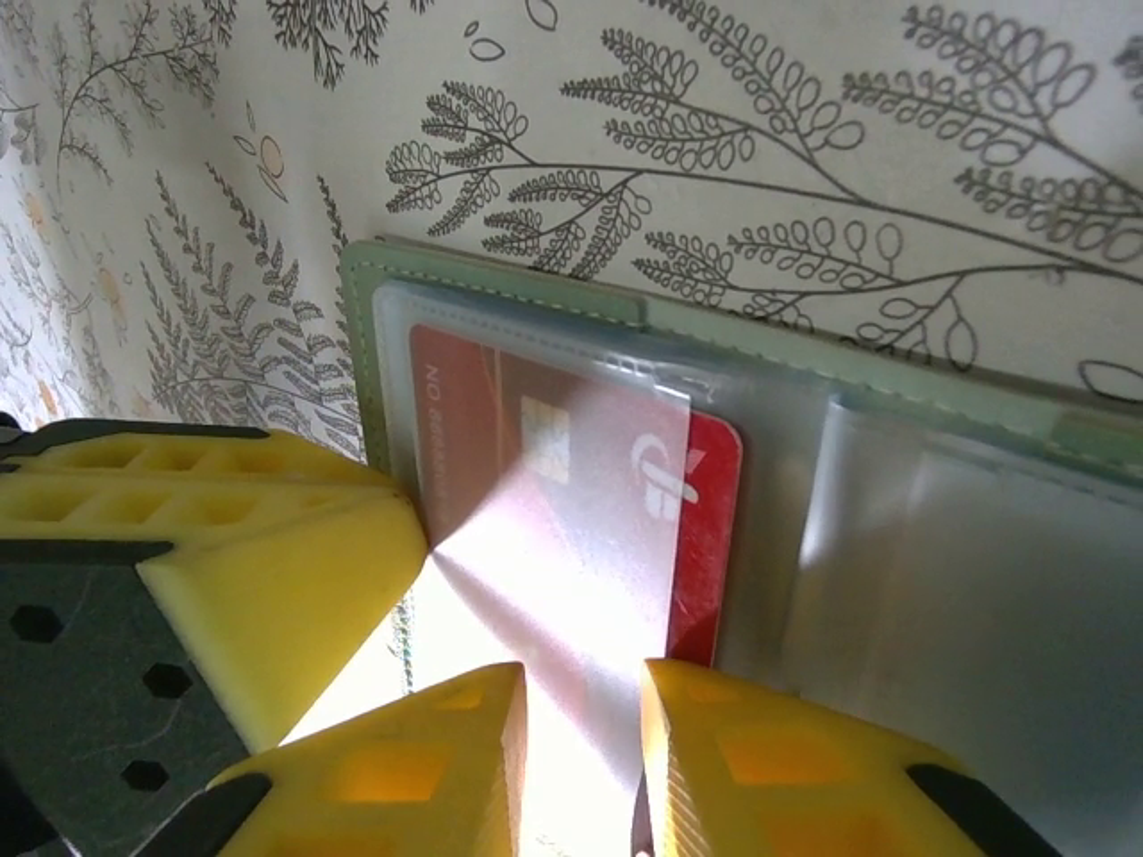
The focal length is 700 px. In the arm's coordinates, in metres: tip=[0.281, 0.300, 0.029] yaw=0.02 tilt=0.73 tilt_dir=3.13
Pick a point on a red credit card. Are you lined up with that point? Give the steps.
Red credit card: at (715, 520)
Where the gripper would land if it went straight down: (630, 654)
Gap right in the image ≈ 0.013 m
Gap up in the image ≈ 0.027 m
Image right, in the arm's axes = (cos(yaw), sin(yaw)) = (cos(0.02), sin(0.02)) = (1.000, 0.020)
Image up, in the arm's axes = (-sin(yaw), cos(yaw)) = (-0.020, 1.000)
Move = gap right × image right + gap up × image up = 0.013 × (1.000, 0.020) + 0.027 × (-0.020, 1.000) = (0.012, 0.027) m
Goal = tip + move = (0.281, 0.300) + (0.012, 0.027) = (0.293, 0.327) m
Length of the move = √(0.012² + 0.027²) = 0.030 m
Lined up (within 0.02 m)? 0.030 ≥ 0.02, so no
